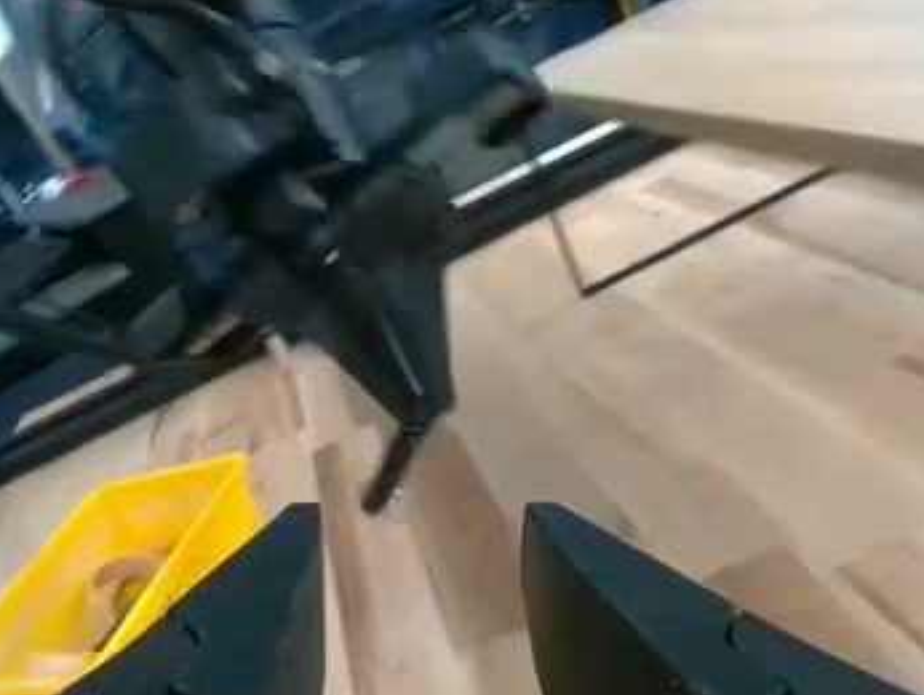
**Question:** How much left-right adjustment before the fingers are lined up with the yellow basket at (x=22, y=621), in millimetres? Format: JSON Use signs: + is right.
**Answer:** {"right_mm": -181}

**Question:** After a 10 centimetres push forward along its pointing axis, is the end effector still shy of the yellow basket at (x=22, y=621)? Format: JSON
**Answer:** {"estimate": true}

